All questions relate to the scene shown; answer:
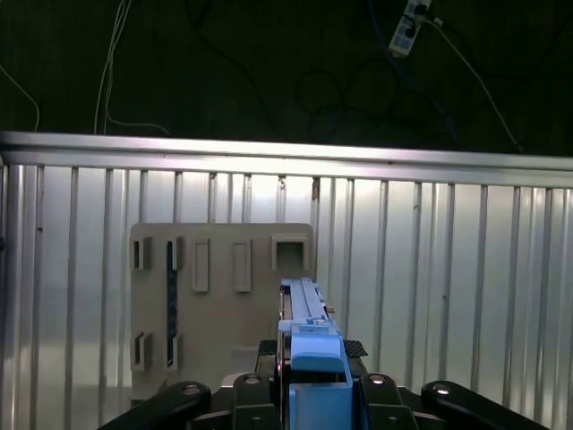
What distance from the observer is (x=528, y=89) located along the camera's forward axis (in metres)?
1.271

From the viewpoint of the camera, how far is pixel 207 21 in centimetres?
122.8

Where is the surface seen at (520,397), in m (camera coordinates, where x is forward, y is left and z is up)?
(0.420, -0.282, -0.212)

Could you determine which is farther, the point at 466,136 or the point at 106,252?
the point at 466,136

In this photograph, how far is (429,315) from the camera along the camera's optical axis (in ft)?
1.374

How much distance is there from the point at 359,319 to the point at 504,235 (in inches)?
7.89

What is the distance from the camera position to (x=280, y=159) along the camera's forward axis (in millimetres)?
413

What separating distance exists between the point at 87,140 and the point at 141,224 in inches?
4.56

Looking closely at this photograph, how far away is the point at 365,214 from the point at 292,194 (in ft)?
0.292

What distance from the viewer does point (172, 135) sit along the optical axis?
4.051 ft

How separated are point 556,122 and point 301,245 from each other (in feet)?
4.465

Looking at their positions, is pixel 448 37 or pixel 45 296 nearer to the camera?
pixel 45 296

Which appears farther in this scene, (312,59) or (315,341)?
(312,59)

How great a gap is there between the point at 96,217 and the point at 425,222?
0.384m

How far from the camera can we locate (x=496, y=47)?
4.148 ft

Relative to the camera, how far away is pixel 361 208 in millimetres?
416

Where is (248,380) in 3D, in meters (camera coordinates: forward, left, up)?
(0.112, 0.012, -0.051)

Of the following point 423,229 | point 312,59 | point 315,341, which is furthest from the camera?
point 312,59

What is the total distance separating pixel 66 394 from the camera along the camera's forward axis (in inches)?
16.20

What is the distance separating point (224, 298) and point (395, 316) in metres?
0.201

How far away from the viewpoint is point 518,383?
421 millimetres

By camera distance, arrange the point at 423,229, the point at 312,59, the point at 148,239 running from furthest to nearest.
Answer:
the point at 312,59
the point at 423,229
the point at 148,239

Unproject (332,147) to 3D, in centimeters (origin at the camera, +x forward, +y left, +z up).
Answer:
(41.1, -5.5, 8.4)
